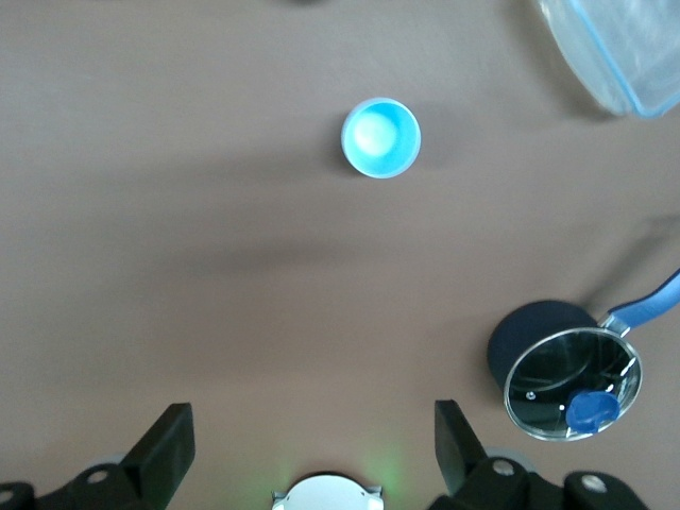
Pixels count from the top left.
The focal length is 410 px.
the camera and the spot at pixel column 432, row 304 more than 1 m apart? No.
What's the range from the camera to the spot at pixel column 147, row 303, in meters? 0.565
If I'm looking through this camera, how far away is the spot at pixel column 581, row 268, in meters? 0.552
